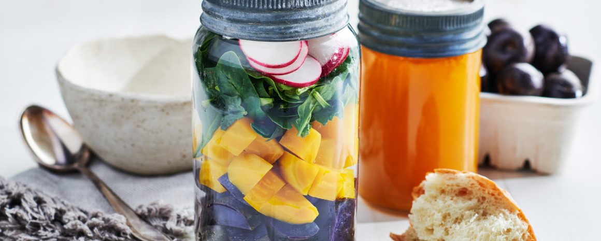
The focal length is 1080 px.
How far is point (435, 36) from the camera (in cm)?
75.1
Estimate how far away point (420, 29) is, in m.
0.751
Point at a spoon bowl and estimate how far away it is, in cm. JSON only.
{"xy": [53, 140], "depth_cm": 87.8}
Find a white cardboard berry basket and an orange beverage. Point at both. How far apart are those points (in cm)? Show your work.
White cardboard berry basket: pixel (532, 126), depth: about 84.8 cm
Orange beverage: pixel (415, 122), depth: about 77.9 cm
Gap in the image plane: about 10.0 cm
Depth gap = 84.8 - 77.9 = 6.9 cm
Straight-line distance = sqrt(gap in the image plane^2 + depth gap^2) = sqrt(10.0^2 + 6.9^2) = 12.1 cm
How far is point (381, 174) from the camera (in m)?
0.804
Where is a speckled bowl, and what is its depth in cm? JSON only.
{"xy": [132, 101], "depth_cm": 80.6}
